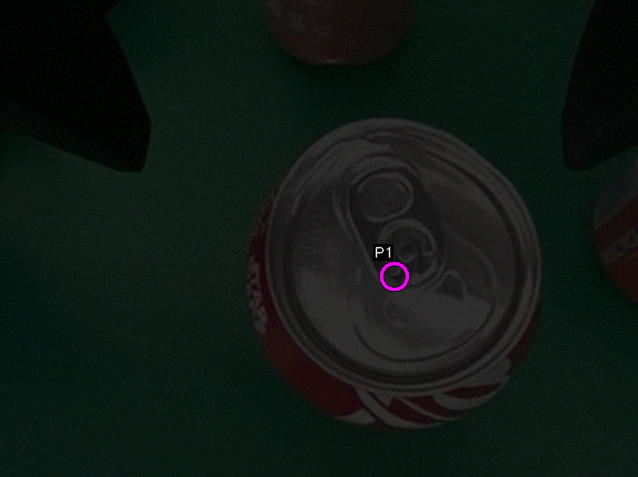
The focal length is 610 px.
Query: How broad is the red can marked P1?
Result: 58 mm
